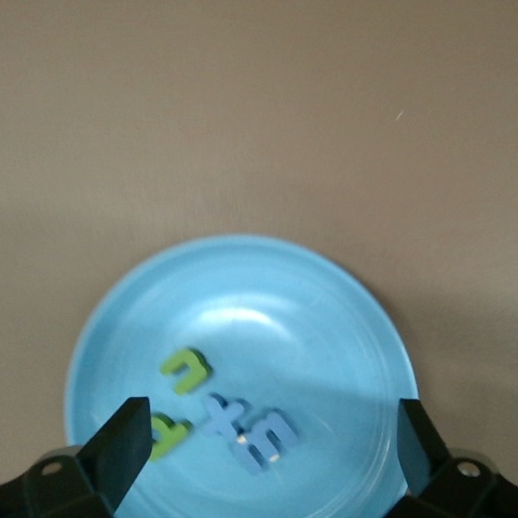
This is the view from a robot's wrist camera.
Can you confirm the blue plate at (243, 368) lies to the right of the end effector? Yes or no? No
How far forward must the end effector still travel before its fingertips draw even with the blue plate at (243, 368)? 0.089 m
